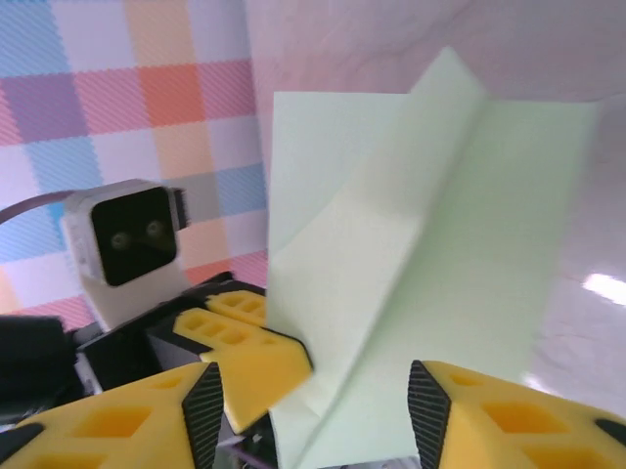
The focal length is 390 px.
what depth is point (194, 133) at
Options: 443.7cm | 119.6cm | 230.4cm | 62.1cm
62.1cm
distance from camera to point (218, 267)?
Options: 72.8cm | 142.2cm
72.8cm
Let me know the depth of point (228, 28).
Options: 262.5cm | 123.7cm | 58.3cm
58.3cm
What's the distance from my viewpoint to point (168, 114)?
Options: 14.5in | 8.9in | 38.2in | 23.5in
23.5in
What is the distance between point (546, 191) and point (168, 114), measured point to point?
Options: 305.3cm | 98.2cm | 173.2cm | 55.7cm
55.7cm
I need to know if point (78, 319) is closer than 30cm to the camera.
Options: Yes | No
No
